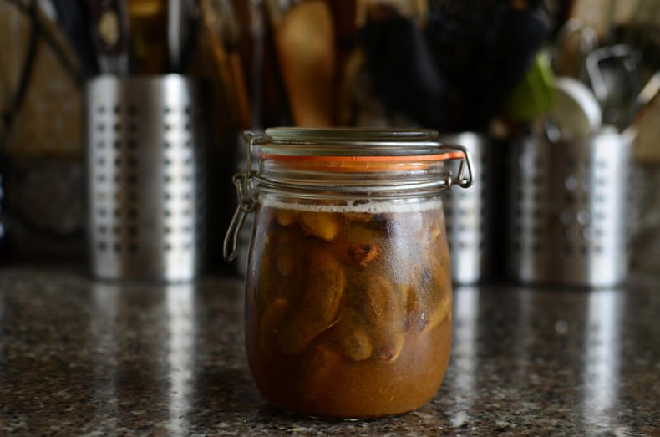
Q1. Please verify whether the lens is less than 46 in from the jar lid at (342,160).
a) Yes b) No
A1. a)

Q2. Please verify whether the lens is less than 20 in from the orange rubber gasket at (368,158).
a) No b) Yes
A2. a)

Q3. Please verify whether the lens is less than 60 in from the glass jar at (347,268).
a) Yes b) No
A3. a)

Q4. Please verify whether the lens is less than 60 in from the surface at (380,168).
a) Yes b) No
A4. a)

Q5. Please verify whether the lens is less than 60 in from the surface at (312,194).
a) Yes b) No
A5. a)

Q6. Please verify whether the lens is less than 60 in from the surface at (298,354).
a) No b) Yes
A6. b)

